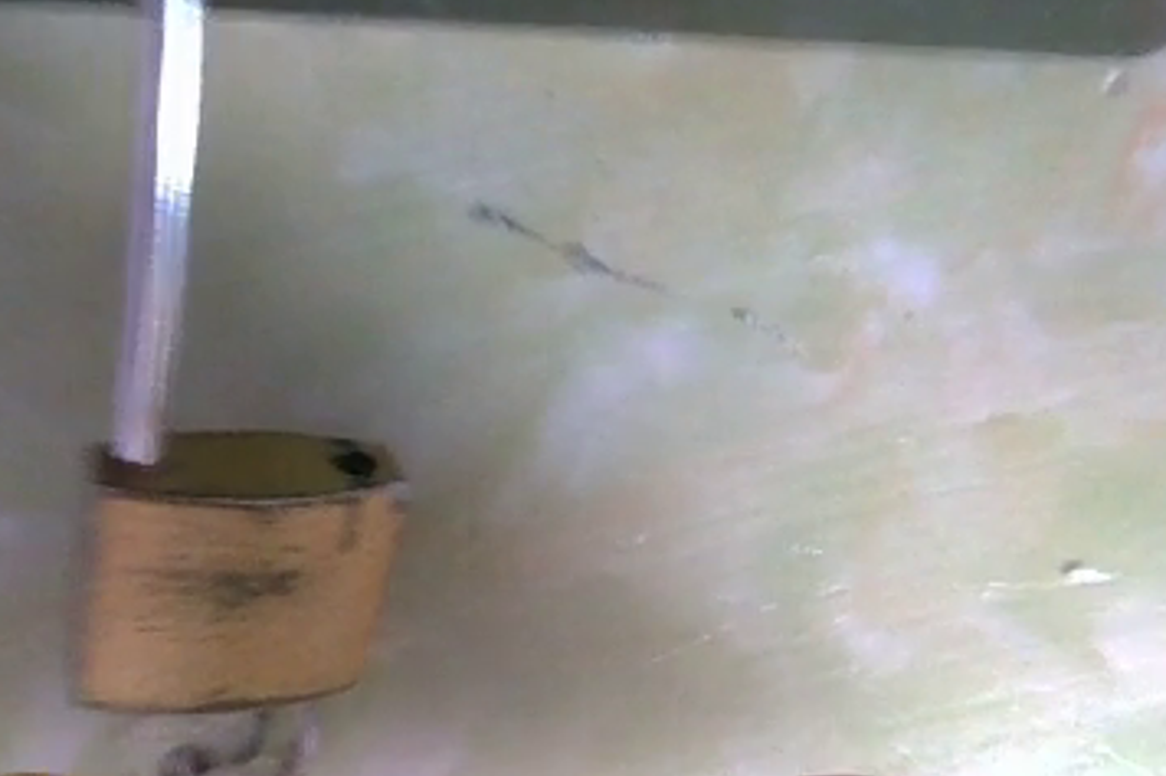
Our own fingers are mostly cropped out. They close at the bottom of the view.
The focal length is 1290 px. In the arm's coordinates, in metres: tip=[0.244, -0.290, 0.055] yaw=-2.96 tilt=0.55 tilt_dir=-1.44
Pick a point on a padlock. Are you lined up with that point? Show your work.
Padlock: at (237, 541)
Spot straight below the gripper: (419, 647)
Error right in the image ≈ -0.017 m
Error up in the image ≈ 0.014 m
Image right, in the arm's axes = (cos(yaw), sin(yaw)) = (cos(-2.96), sin(-2.96)) = (-0.984, -0.181)
Image up, in the arm's axes = (-sin(yaw), cos(yaw)) = (0.181, -0.984)
Move = error right × image right + error up × image up = -0.017 × (-0.984, -0.181) + 0.014 × (0.181, -0.984) = (0.019, -0.011) m
Goal = tip + move = (0.244, -0.290) + (0.019, -0.011) = (0.263, -0.301) m
Distance to move = √(0.019² + (-0.011)²) = 0.022 m
Lined up (within 0.02 m)? 0.022 ≥ 0.02, so no
